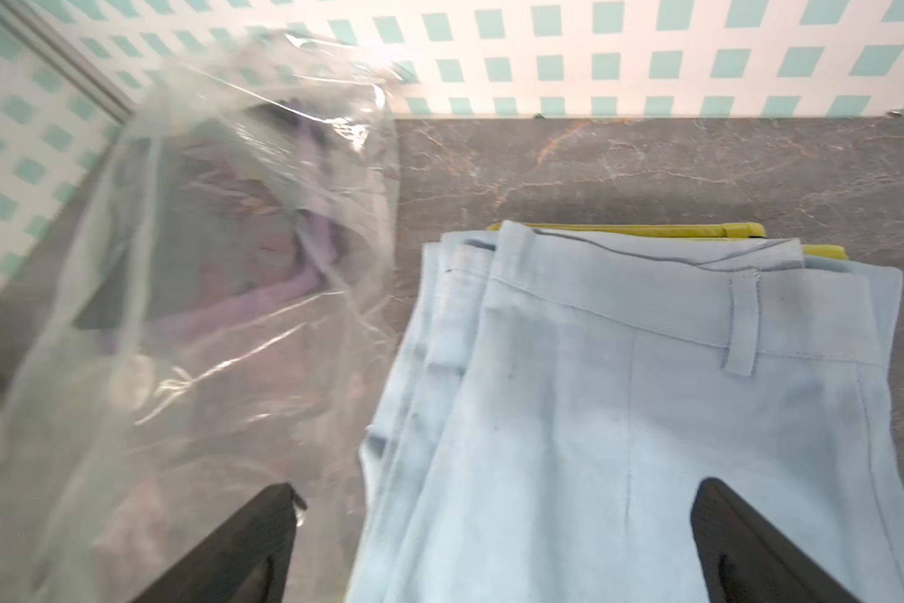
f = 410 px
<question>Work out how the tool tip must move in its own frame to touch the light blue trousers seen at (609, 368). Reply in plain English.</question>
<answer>Move the gripper 6.2 cm to the right, 5.0 cm down and 11.9 cm forward.</answer>
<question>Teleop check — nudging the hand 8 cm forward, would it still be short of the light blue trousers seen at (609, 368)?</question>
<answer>yes</answer>
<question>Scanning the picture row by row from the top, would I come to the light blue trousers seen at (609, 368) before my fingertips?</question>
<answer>Yes.</answer>
